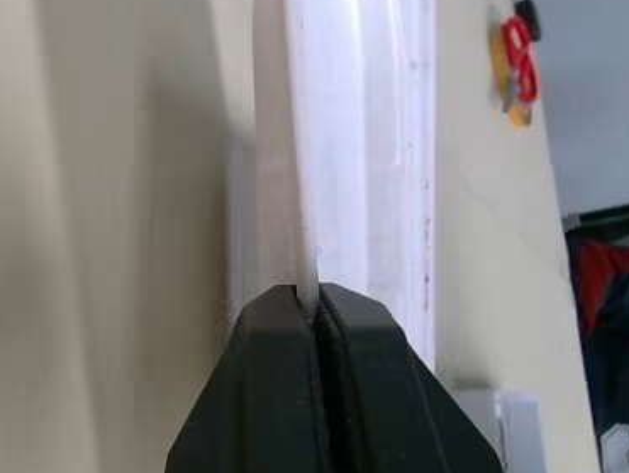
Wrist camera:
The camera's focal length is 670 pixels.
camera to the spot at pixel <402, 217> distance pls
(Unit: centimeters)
18.7 centimeters
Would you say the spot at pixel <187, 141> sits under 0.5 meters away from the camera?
yes
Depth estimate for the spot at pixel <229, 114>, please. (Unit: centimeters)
24.8 centimeters
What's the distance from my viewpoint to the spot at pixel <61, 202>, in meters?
0.173 meters
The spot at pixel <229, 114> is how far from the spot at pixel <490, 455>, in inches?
7.8 inches
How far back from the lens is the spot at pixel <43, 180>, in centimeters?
16.9 centimeters
